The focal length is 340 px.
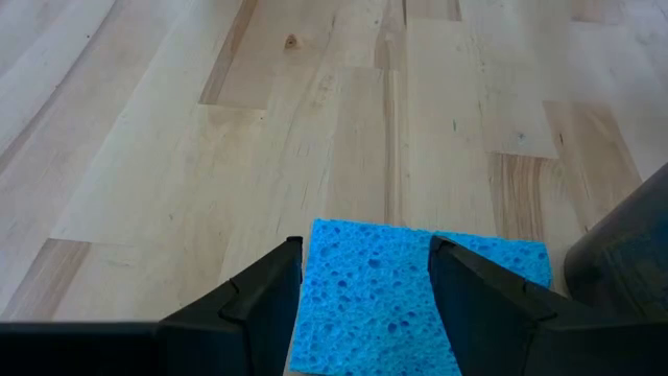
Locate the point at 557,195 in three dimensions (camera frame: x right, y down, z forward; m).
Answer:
(0.118, 0.002, 0.179)

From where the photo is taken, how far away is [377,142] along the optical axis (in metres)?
0.195

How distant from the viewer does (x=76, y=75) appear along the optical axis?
0.217 metres

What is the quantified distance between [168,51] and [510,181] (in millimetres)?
234

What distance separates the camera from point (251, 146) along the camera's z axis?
7.50 inches

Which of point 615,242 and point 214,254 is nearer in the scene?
point 615,242

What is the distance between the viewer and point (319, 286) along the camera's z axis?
5.51 inches

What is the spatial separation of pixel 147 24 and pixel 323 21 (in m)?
0.129

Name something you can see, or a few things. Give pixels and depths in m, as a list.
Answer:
- blue sponge (402, 292): 0.139 m

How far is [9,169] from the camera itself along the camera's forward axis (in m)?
0.178

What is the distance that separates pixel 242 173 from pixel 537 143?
170 mm

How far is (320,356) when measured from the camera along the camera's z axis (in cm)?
12.8

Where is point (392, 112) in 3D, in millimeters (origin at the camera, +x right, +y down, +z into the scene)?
(34, -48, 207)

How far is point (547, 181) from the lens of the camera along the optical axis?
0.183 meters

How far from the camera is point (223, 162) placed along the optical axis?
184 mm

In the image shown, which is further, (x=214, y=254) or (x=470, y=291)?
(x=214, y=254)

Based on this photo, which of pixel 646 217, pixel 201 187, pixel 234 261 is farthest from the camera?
pixel 201 187

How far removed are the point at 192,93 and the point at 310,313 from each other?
0.156 metres
